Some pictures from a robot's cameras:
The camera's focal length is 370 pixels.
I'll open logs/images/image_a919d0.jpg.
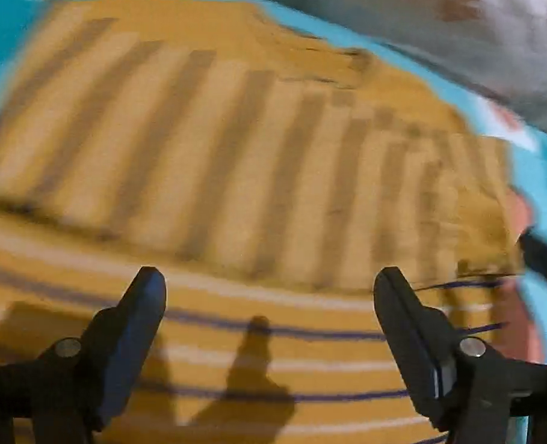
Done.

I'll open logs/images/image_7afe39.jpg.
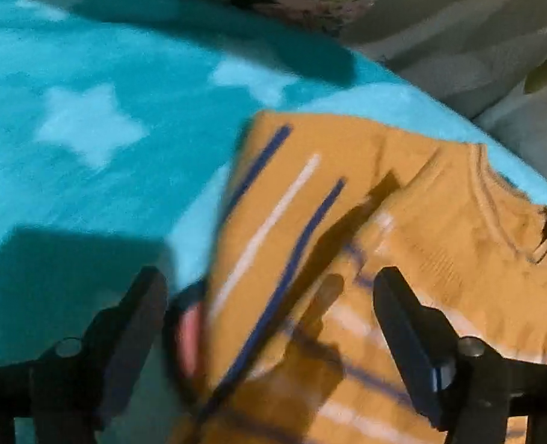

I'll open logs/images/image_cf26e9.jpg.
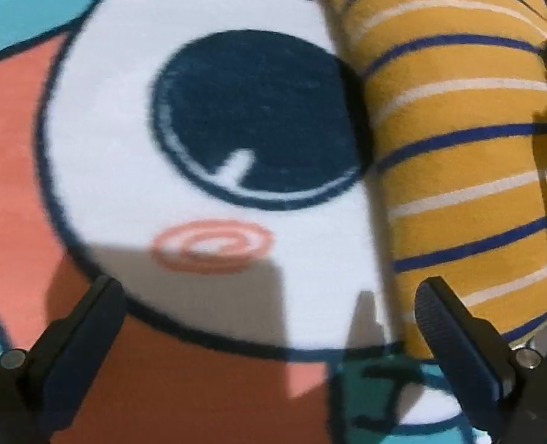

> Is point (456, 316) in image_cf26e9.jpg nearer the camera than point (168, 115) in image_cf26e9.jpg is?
yes
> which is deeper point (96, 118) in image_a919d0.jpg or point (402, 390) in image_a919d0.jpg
point (402, 390) in image_a919d0.jpg
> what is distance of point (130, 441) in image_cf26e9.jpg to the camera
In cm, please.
11.9 cm
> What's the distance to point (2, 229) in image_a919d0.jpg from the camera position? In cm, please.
17.1 cm
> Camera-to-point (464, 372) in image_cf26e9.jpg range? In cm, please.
7.7 cm
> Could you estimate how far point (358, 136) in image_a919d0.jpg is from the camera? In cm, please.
29.2 cm
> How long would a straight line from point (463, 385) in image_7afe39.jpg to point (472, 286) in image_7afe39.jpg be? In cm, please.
13.5 cm
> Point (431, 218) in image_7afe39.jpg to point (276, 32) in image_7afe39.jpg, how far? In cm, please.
15.8 cm
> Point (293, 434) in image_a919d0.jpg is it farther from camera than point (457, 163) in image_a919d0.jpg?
no
